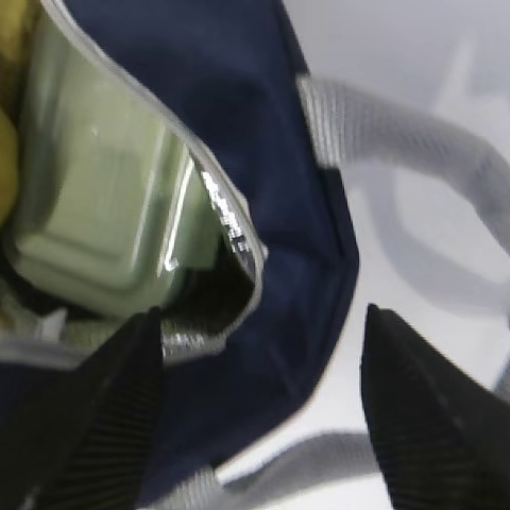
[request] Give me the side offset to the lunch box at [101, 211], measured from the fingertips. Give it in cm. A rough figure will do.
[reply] 6 to the left
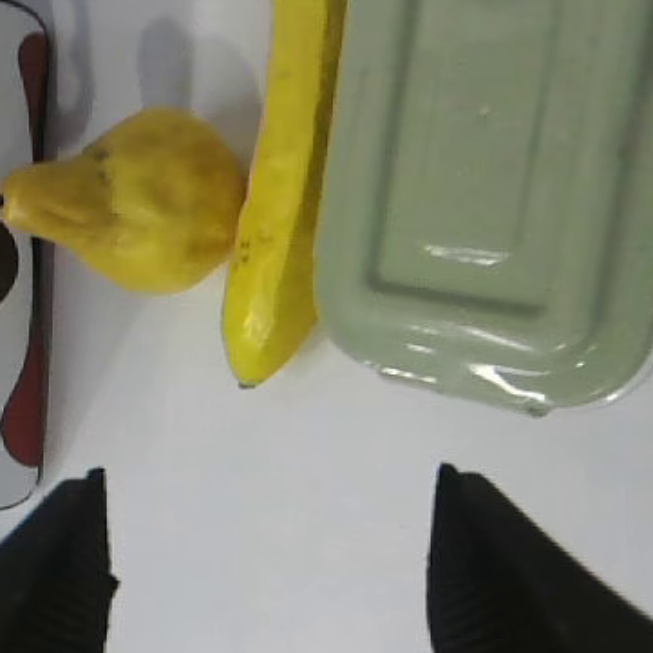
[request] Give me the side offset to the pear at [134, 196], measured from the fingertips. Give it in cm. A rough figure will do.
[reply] 4 to the left
